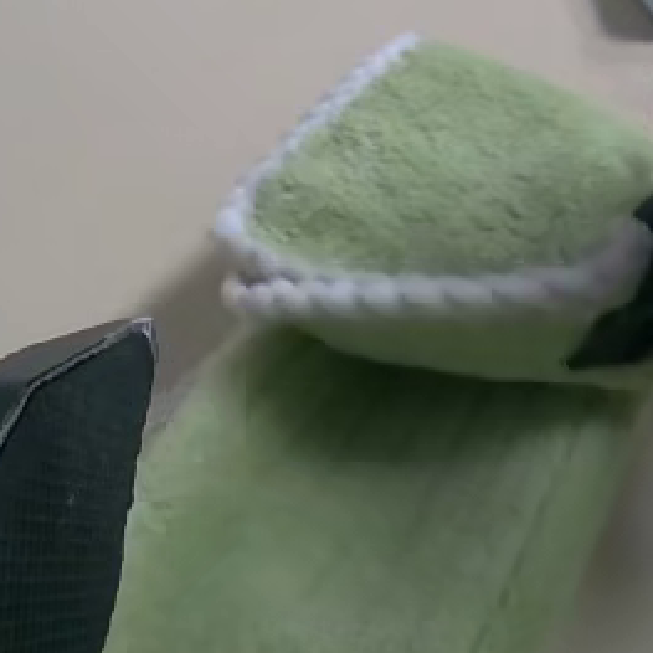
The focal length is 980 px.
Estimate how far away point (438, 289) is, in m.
0.217
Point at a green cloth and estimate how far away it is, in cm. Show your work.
Pixel: (450, 175)
Opposite edges: (255, 176), (649, 242)
Apparent size = √((649 − 255)² + (242 − 176)²) = 399 px
Real size ≈ 10.0 cm
Depth = focal length × real size ÷ apparent size = 980 × 10.0 ÷ 399 = 24.6 cm
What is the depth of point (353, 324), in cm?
21.6
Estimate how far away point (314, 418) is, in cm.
22.8
